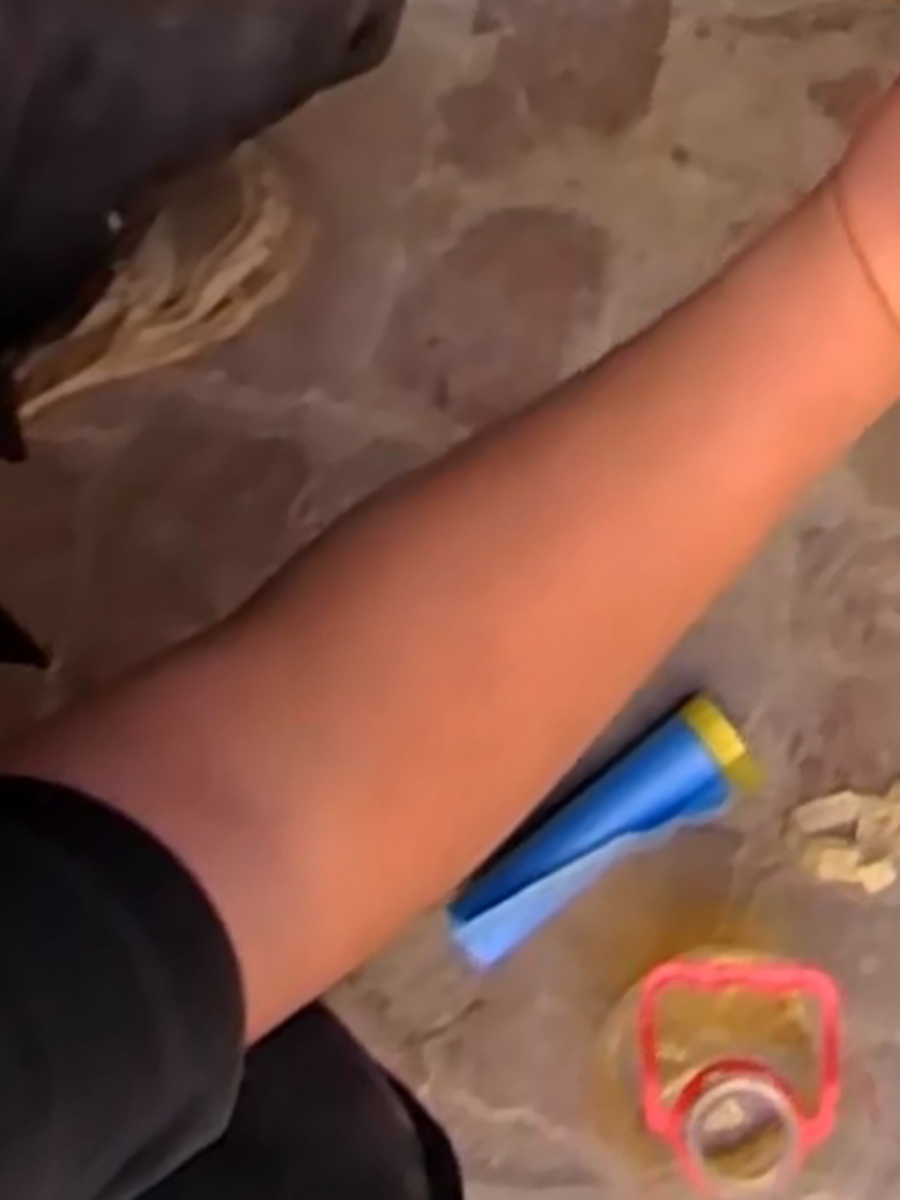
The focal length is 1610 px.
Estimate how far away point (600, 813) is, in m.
0.744
